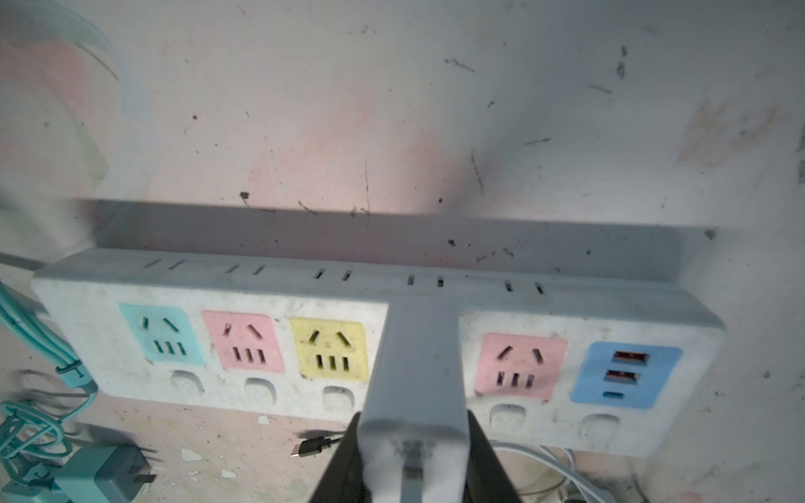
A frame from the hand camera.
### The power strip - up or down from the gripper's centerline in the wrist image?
up

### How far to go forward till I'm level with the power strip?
0.014 m

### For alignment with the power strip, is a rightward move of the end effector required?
yes

